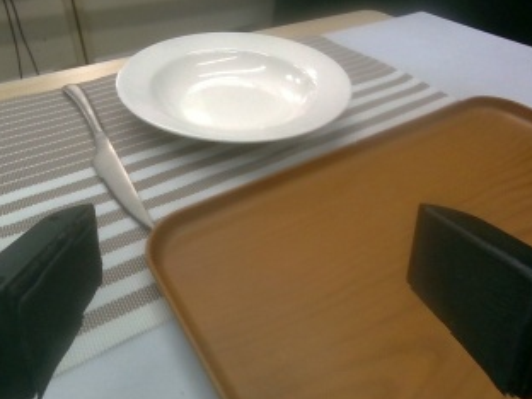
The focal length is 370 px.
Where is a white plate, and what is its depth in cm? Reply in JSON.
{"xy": [229, 87], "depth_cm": 38.0}
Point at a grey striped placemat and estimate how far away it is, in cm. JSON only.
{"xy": [26, 133], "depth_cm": 32.6}
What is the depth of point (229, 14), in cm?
158.8
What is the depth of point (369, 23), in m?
0.591
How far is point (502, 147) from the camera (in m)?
0.318
